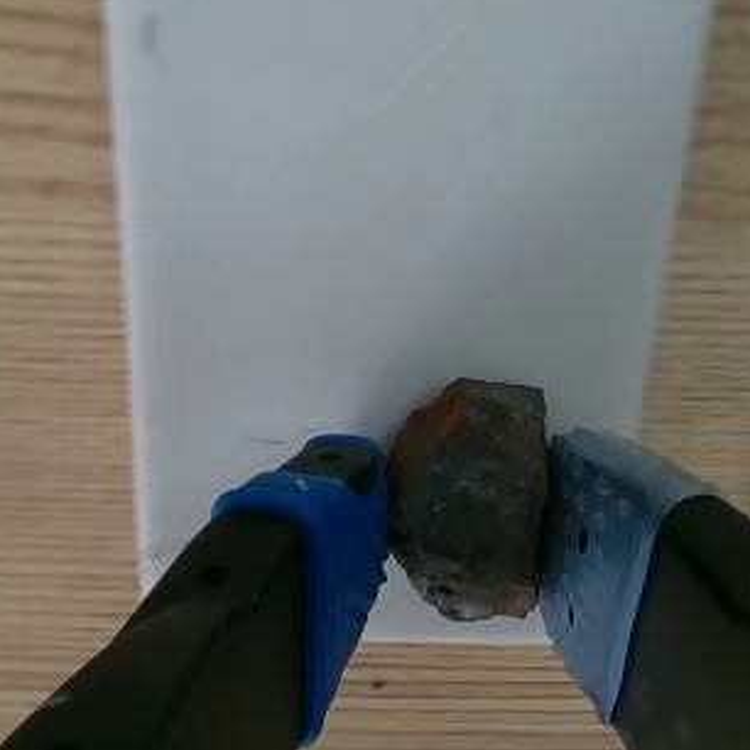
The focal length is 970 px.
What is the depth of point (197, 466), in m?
0.114
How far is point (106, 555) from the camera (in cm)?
13.4
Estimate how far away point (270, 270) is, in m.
0.103
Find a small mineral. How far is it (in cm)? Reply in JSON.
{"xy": [469, 454], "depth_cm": 12.2}
